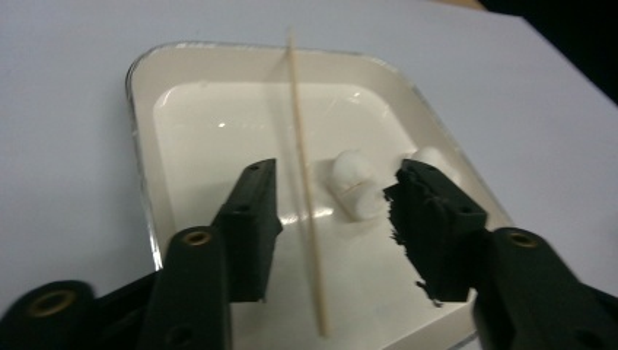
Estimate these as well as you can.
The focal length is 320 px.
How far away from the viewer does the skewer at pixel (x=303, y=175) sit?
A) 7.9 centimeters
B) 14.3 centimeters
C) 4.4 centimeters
B) 14.3 centimeters
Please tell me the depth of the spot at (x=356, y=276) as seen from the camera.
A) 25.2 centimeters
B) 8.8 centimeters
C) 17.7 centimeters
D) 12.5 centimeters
D) 12.5 centimeters
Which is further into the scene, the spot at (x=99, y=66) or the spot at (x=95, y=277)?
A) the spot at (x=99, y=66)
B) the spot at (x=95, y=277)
A) the spot at (x=99, y=66)
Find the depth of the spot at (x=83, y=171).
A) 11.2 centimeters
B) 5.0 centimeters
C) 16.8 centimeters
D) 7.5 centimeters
A) 11.2 centimeters
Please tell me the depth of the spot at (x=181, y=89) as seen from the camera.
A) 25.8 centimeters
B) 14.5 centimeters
B) 14.5 centimeters
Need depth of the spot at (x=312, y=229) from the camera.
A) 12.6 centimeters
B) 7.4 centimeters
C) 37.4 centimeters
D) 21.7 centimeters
A) 12.6 centimeters
